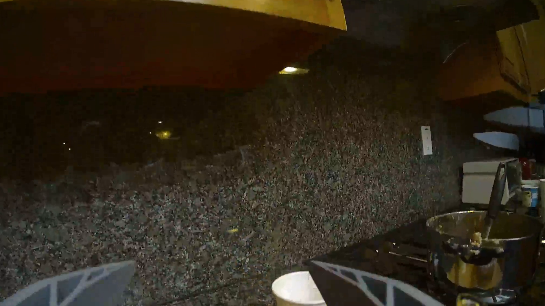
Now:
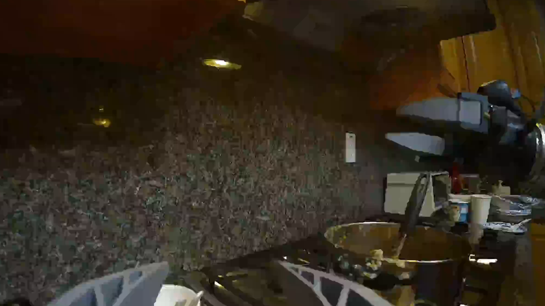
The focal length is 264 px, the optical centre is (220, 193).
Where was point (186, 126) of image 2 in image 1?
[280, 135]
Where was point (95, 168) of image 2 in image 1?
[211, 179]
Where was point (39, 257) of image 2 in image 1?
[170, 257]
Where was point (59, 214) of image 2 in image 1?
[185, 220]
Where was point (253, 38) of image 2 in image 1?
[329, 47]
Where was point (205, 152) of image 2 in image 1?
[297, 157]
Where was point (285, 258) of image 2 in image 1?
[376, 251]
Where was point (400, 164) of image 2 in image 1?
[472, 153]
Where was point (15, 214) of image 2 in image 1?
[151, 222]
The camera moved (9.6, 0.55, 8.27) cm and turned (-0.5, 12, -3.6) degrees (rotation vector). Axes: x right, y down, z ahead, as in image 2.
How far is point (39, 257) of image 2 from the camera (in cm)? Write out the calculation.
Match in image 1: (170, 257)
Lens distortion: too large to triangulate
Depth by eye: about 43.8 cm
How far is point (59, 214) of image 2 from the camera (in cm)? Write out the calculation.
Match in image 1: (185, 220)
Lens distortion: too large to triangulate
Depth by eye: about 45.4 cm
